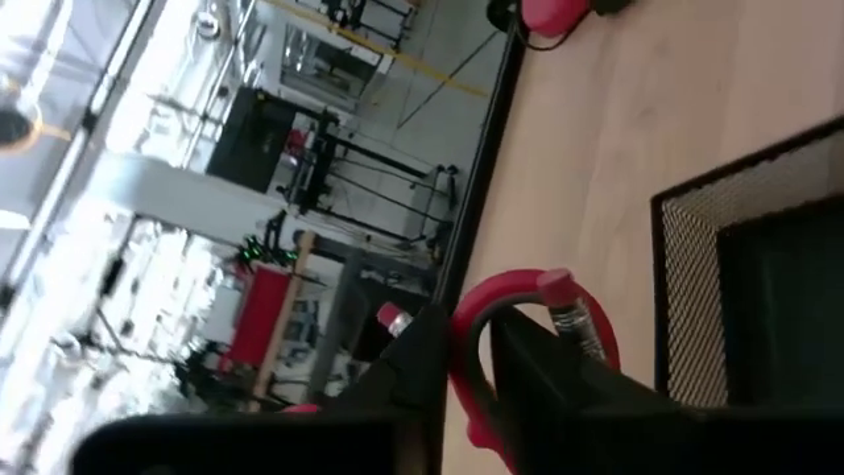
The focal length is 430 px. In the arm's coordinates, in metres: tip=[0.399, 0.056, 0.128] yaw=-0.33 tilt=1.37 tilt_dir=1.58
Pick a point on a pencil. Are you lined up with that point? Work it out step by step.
Pencil: pixel (569, 317)
Where the gripper would land if lowered straight down: (782, 434)
Error right in the picture ≈ 0.023 m, after correcting for the viewing angle (in raw pixels, the point is left of the landing spot)
Error up in the picture ≈ -0.012 m, after correcting for the viewing angle (in raw pixels, the point is above the landing spot)
Picture right, in the arm's axes = (cos(yaw), sin(yaw)) = (cos(-0.33), sin(-0.33)) = (0.946, -0.324)
Picture up, in the arm's axes = (-sin(yaw), cos(yaw)) = (0.324, 0.946)
Move = error right · picture right + error up · picture up = 0.023 · (0.946, -0.324) + (-0.012) · (0.324, 0.946) = (0.018, -0.019) m
Target = tip + move = (0.399, 0.056) + (0.018, -0.019) = (0.417, 0.037) m
Length of the move = √(0.018² + (-0.019)²) = 0.026 m
Lined up (within 0.02 m)? 0.026 ≥ 0.02, so no
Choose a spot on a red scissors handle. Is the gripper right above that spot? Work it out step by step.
Red scissors handle: pixel (529, 297)
Where the gripper would land if lowered straight down: (782, 434)
Error right in the picture ≈ 0.018 m, after correcting for the viewing angle (in raw pixels, the point is left of the landing spot)
Error up in the picture ≈ -0.004 m
Picture right, in the arm's axes = (cos(yaw), sin(yaw)) = (cos(-0.33), sin(-0.33)) = (0.946, -0.324)
Picture up, in the arm's axes = (-sin(yaw), cos(yaw)) = (0.324, 0.946)
Move = error right · picture right + error up · picture up = 0.018 · (0.946, -0.324) + (-0.004) · (0.324, 0.946) = (0.016, -0.010) m
Target = tip + move = (0.399, 0.056) + (0.016, -0.010) = (0.415, 0.046) m
Length of the move = √(0.016² + (-0.010)²) = 0.019 m
Lined up (within 0.02 m)? 0.019 < 0.02, so yes
